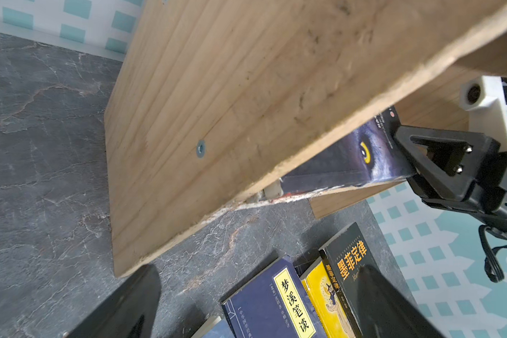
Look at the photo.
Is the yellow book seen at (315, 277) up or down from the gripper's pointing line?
down
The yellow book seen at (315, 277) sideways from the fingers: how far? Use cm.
10.1 right
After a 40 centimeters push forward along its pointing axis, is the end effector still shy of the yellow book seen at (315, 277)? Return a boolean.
false
